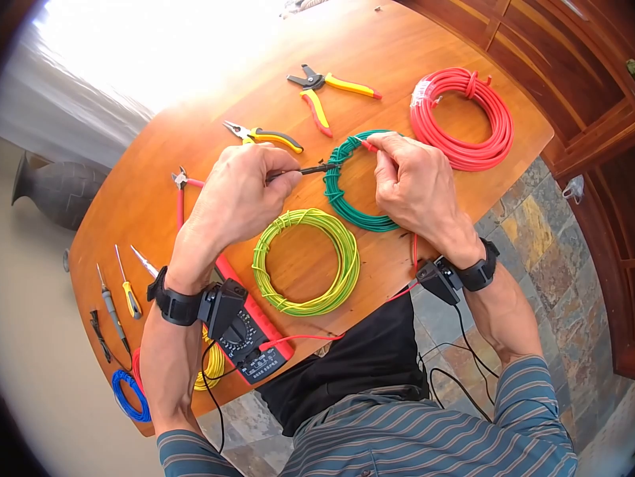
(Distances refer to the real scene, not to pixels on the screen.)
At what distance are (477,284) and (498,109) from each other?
0.271 metres

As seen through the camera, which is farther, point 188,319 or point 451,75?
point 451,75

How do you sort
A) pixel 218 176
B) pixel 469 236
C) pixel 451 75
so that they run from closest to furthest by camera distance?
pixel 218 176 < pixel 469 236 < pixel 451 75

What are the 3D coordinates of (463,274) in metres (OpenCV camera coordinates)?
(0.158, 0.039, 0.228)

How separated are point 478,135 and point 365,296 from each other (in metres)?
0.302

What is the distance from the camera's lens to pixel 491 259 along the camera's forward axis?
0.218m

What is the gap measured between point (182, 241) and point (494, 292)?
1.074 ft

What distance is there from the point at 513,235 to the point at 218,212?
4.099 feet

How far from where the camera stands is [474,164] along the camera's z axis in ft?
0.920

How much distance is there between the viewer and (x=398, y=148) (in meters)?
0.224

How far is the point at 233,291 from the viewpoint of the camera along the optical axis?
22.7cm

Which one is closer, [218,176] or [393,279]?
[218,176]

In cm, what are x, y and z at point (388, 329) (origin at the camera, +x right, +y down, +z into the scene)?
(14.7, 19.1, 47.1)

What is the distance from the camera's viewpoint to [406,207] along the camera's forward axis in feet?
0.745

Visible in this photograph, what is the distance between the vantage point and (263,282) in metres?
0.311

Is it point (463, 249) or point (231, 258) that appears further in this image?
point (231, 258)

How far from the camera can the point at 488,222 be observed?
93.1 centimetres

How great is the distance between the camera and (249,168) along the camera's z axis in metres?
0.198

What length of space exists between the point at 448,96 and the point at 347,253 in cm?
30.7

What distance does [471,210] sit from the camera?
0.950ft

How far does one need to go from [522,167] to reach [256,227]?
1.323ft

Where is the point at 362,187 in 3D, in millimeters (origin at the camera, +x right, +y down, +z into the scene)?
(61, -70, 322)

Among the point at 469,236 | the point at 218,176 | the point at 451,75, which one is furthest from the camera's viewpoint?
the point at 451,75
